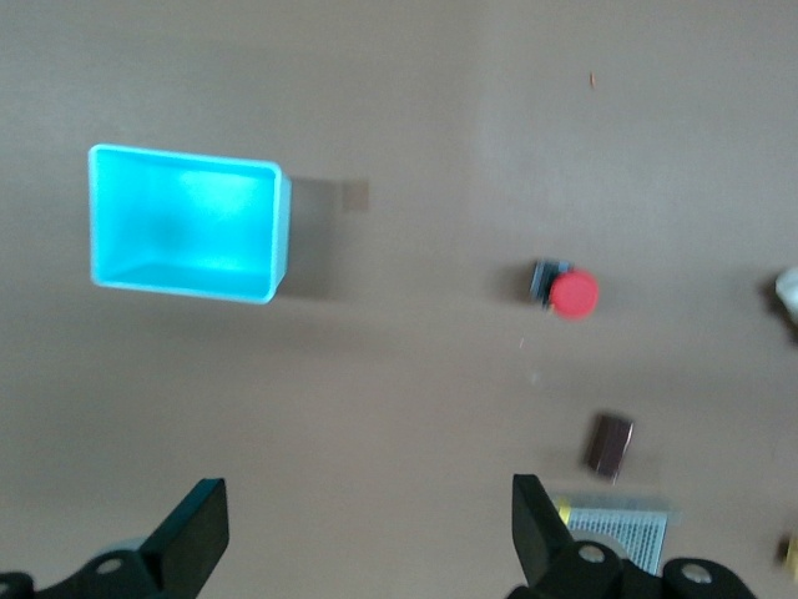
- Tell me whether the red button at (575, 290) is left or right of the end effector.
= right
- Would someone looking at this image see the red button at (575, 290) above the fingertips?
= yes
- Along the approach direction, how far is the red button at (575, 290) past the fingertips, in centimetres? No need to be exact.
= 22
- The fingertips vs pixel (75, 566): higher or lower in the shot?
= higher
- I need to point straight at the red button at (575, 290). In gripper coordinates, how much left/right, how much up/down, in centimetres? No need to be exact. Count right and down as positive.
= [15, -5]
